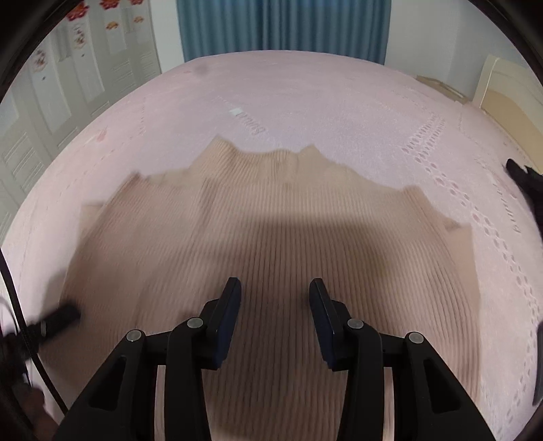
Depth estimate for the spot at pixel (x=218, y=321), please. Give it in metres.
0.080 metres
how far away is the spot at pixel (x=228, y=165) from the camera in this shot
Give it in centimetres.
21.6 centimetres
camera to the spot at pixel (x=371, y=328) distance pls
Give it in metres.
0.072 metres
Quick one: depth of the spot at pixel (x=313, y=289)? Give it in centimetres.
11.2 centimetres
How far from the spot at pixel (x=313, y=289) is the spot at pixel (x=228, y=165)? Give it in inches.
6.4 inches
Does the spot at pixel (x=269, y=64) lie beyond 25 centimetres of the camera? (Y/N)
Y
